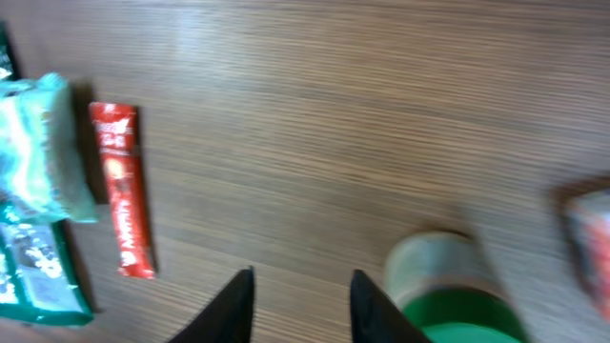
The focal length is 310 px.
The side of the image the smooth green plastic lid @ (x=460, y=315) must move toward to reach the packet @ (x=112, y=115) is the left.
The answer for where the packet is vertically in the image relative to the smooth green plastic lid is up.
